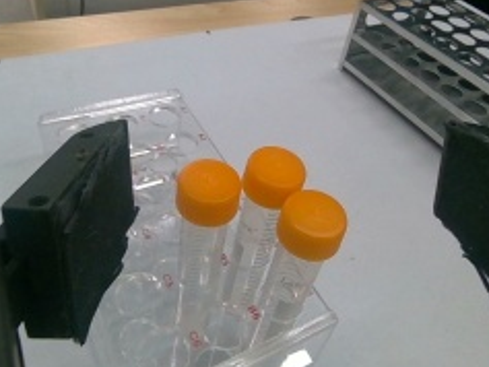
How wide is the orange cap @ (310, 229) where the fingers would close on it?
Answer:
Roughly 1.9cm.
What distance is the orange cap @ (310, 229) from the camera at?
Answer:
Its depth is about 13.4cm.
